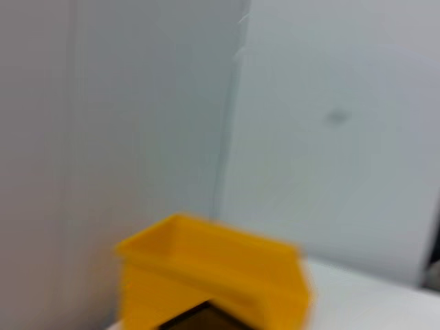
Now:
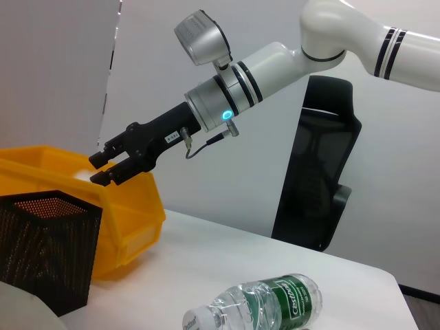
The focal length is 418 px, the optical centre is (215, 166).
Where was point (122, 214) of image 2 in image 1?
[263, 293]
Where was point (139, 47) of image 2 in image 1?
[257, 82]
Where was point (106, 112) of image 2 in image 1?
[224, 153]
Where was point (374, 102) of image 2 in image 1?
out of view
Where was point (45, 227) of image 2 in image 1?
out of view
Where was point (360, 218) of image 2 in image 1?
out of view
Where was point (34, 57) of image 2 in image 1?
[159, 120]
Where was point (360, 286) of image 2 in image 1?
out of view
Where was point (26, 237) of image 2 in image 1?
out of view
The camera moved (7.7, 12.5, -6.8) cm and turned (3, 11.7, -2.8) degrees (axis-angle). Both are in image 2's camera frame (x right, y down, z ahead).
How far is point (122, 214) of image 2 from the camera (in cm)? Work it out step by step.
Same point in image 1: (263, 293)
Lens distortion: small
With the camera's turn undone = (263, 293) rotated by (-3, -11.7, 2.8) degrees = (171, 317)
Shift in y = 317 − 214 = 103 px
Pixels from centre = 317 − 166 = 151 px
Depth = (focal length × move down − pixels from centre × move ahead) / shift = (418 × 12.5 − 151 × (-6.8)) / 103 = (5225 − (-1026.8)) / 103 = 6251.8 / 103 = 60.7 cm
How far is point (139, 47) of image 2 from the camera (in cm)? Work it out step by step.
Same point in image 1: (257, 82)
Lens distortion: small
With the camera's turn undone = (257, 82) rotated by (-3, -11.7, 2.8) degrees = (175, 105)
Shift in y = 105 − 47 = 58 px
Pixels from centre = 105 − 166 = -61 px
Depth = (focal length × move down − pixels from centre × move ahead) / shift = (418 × 12.5 − (-61) × (-6.8)) / 58 = (5225 − 414.8) / 58 = 4810.2 / 58 = 82.9 cm
